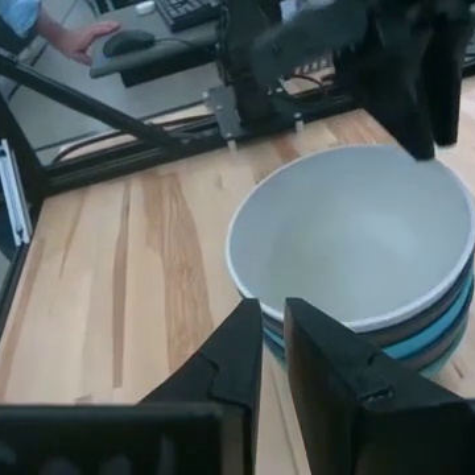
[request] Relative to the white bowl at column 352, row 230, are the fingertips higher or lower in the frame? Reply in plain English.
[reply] The fingertips are lower in the frame.
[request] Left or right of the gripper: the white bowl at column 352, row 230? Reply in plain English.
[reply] To reach the white bowl, the hand has to go right.
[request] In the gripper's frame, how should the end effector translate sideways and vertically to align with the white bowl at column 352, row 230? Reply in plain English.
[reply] Aligning the claw with the white bowl at column 352, row 230 in the gripper's frame takes 7.8 cm right and 4.7 cm down.
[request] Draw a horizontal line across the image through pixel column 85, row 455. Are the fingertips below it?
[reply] No.
